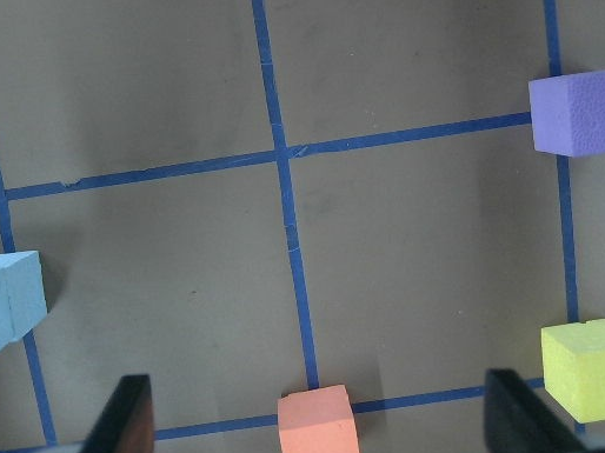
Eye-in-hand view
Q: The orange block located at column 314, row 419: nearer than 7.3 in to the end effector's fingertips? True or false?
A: false
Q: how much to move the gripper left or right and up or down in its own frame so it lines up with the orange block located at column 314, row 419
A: right 0.8 in; down 6.2 in
